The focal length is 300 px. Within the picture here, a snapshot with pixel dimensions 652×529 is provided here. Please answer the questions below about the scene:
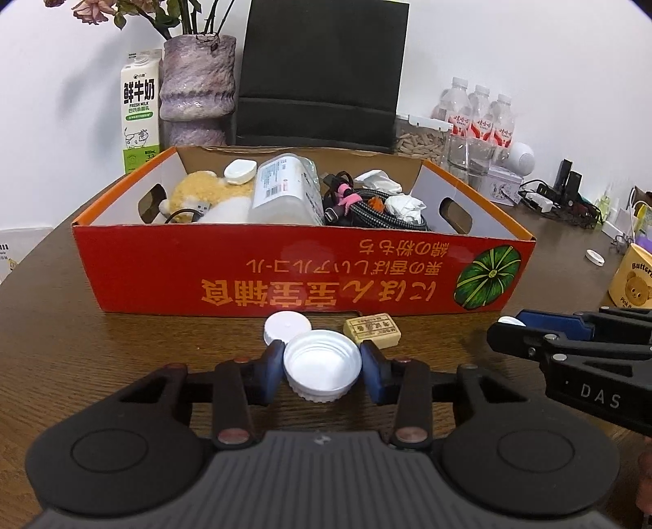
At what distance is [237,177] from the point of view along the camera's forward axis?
244mm

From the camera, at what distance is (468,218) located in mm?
283

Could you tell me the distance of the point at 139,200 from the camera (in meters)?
0.23

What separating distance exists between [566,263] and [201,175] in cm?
49.0

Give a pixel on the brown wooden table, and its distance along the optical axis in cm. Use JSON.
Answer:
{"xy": [82, 366], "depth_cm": 14.1}

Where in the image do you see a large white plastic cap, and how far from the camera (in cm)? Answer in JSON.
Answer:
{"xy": [323, 370], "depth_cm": 13.9}

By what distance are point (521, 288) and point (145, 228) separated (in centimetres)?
33.3

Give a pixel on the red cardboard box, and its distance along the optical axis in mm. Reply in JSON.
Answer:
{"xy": [285, 269], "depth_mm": 177}

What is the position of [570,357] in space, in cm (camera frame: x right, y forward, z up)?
(11.6, 10.3, -4.0)

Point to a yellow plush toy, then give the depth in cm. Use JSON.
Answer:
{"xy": [200, 195], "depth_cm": 25.4}

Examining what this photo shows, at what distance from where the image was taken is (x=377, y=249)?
176mm

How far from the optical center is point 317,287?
0.19 metres

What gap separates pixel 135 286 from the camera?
0.559ft

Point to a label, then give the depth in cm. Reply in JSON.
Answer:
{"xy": [285, 191], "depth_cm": 20.0}

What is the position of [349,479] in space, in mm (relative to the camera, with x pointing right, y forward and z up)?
(5, 46, -38)

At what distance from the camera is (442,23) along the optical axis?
431mm

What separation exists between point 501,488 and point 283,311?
17.1 cm

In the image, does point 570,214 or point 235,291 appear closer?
point 235,291

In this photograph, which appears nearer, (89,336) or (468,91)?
(89,336)

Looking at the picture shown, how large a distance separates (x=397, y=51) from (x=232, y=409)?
1.680ft

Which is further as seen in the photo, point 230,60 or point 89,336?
point 230,60

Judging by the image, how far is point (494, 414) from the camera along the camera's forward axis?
61 mm
